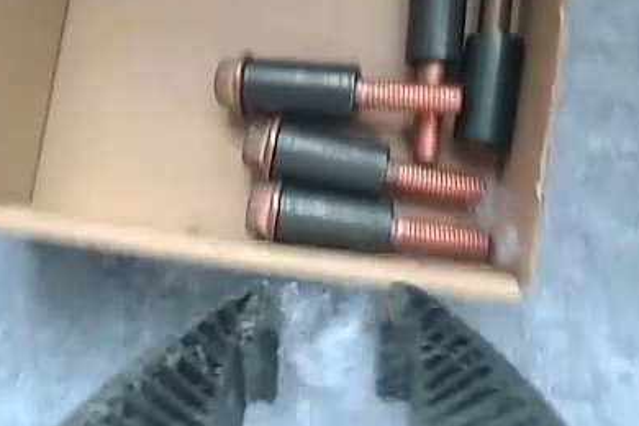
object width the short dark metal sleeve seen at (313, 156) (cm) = 1.6
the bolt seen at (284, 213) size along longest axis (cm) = 7.4
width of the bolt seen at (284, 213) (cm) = 1.5
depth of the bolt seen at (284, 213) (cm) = 21.8
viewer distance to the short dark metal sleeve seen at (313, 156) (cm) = 21.9
